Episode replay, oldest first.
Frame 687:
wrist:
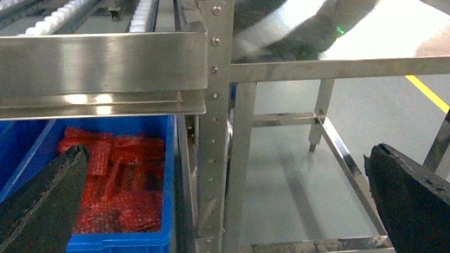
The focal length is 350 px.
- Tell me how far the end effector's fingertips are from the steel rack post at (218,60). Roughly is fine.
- 43cm
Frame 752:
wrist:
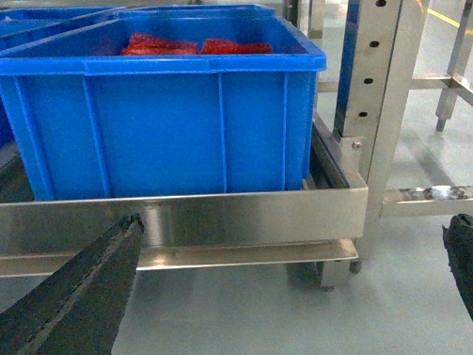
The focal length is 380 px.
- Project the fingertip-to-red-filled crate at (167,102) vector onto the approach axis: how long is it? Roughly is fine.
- 27cm
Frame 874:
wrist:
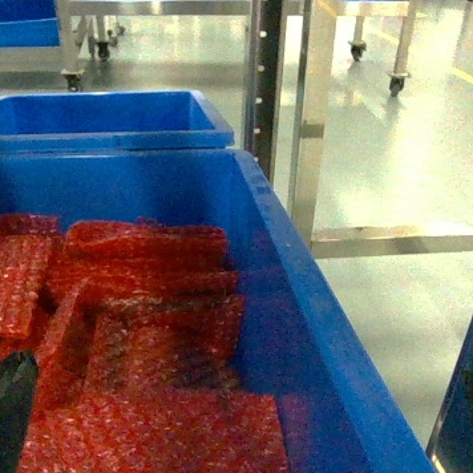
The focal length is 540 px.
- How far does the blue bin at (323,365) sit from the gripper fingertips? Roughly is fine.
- 10cm
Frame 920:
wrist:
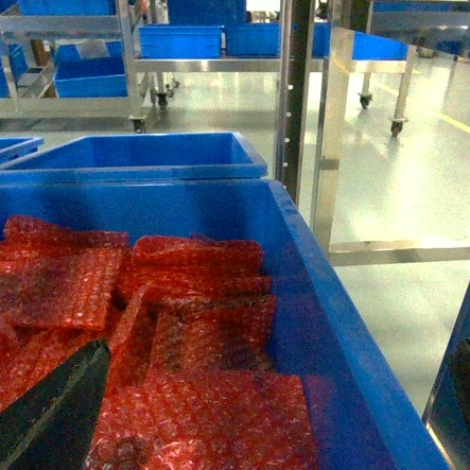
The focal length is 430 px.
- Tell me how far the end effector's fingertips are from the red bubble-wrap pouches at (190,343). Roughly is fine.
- 28cm
